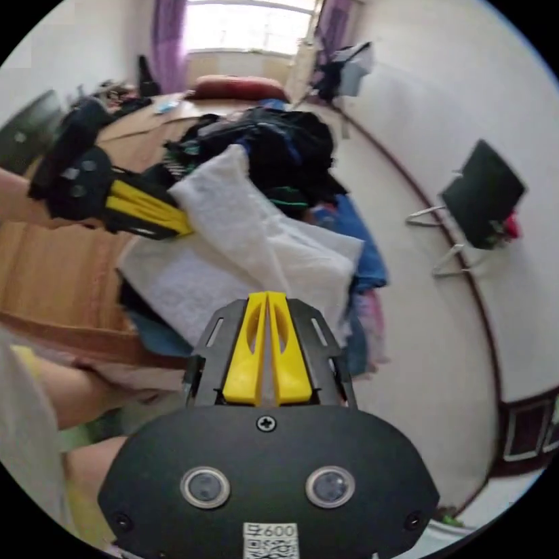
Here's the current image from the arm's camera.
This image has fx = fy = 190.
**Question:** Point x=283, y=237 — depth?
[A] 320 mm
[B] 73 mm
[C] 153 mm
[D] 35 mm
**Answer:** A

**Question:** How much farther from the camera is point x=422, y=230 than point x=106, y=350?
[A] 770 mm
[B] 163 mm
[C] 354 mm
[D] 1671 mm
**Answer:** D

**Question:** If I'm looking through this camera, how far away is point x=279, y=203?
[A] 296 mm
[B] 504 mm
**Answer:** B

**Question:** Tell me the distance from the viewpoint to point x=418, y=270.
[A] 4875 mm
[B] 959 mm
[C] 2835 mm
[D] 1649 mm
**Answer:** D

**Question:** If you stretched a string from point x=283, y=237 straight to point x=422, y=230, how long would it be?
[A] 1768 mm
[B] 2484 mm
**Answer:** B

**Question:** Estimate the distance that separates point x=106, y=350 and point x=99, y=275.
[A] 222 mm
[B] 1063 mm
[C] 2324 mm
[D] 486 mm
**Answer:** A

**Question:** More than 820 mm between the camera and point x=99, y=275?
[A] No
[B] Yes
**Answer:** A

